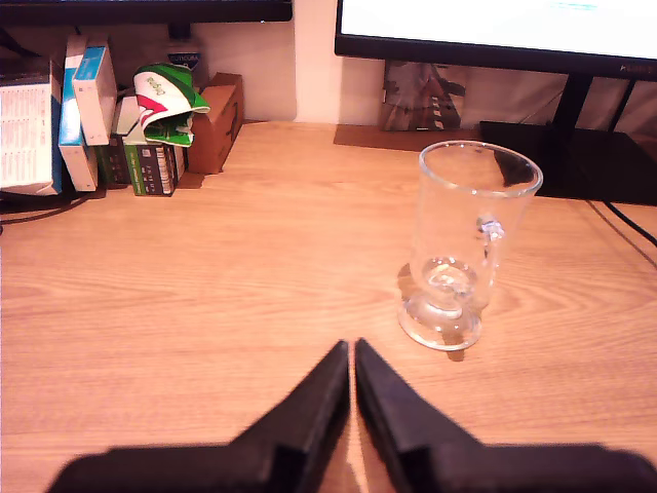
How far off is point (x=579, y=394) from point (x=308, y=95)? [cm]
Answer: 45.3cm
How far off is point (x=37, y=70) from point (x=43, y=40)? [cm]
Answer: 13.2cm
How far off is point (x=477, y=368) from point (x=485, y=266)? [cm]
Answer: 6.9cm
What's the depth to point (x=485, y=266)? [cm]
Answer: 25.1cm
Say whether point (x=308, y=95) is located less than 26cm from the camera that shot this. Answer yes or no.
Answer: no
